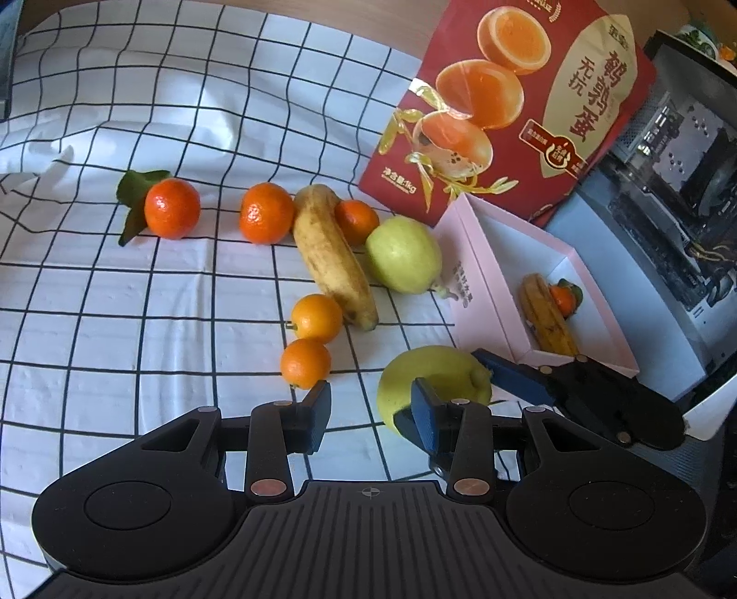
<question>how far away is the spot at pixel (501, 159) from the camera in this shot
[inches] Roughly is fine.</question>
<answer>13 inches</answer>
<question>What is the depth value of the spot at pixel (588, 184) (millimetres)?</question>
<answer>436 millimetres</answer>
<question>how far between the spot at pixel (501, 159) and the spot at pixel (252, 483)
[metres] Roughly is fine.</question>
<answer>0.36 metres</answer>
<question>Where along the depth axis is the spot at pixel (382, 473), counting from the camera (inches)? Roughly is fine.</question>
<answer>7 inches</answer>
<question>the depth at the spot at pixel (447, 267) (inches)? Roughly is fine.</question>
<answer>13 inches</answer>
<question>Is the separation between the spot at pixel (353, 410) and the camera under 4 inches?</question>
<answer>no</answer>
